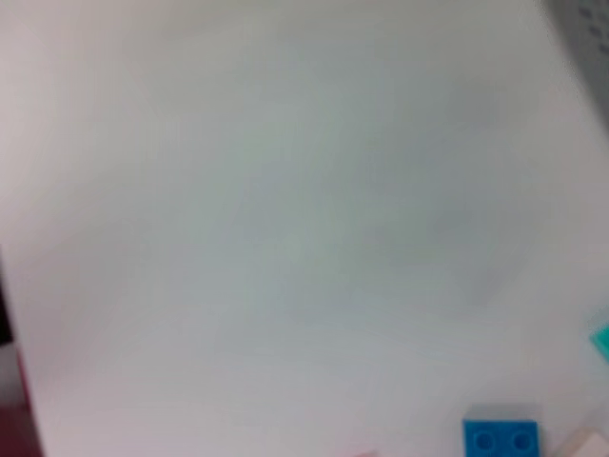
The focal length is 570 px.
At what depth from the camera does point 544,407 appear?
263 millimetres

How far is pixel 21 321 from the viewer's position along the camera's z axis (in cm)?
30.4

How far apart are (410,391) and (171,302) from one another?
0.13 metres

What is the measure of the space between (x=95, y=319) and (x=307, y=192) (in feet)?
0.42

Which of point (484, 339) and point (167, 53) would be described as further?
point (167, 53)

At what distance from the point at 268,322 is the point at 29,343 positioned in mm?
126

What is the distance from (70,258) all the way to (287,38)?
16.7 centimetres

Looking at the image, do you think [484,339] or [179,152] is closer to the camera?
[484,339]

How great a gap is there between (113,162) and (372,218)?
0.14m

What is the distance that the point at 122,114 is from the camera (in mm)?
323

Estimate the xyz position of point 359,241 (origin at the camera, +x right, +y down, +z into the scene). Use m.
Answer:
(0.025, 0.005, 0.290)

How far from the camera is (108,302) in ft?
0.98

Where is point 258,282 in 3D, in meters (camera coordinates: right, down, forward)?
(-0.026, 0.026, 0.292)

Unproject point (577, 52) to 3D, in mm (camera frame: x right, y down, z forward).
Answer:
(131, -88, 287)

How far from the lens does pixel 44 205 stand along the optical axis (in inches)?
12.46

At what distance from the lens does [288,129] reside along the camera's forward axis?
0.31 m

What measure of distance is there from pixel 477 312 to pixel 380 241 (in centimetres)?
5.7

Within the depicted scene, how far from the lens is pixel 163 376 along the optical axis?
0.29 m

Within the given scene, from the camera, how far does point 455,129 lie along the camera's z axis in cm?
29.8

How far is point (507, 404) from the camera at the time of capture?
26.5 cm
